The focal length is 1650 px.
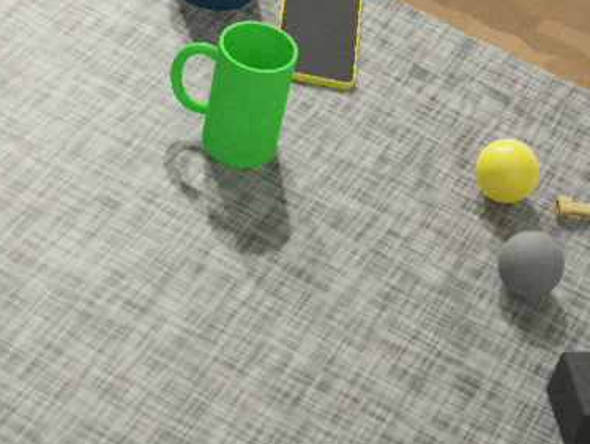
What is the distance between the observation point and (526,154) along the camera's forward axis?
1454mm

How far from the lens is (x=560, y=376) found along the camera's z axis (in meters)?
1.302

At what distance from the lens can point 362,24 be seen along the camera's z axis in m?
1.634

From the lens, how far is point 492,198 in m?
1.468

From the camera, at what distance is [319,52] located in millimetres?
1576

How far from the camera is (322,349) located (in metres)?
1.321

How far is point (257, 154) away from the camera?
1.450m

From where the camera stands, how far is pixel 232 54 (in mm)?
1442
